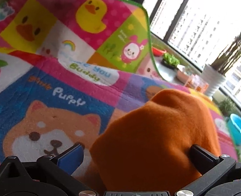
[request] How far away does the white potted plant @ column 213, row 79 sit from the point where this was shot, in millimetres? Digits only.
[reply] 1602
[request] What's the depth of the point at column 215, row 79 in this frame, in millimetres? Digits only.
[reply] 1581
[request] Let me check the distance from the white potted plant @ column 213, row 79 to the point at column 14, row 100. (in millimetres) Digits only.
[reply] 1817
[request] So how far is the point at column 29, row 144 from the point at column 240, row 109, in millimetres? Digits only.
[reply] 2103
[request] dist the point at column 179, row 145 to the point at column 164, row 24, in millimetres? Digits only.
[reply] 3277
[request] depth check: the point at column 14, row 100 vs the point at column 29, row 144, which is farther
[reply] point at column 14, row 100
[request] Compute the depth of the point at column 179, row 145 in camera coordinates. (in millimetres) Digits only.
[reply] 118
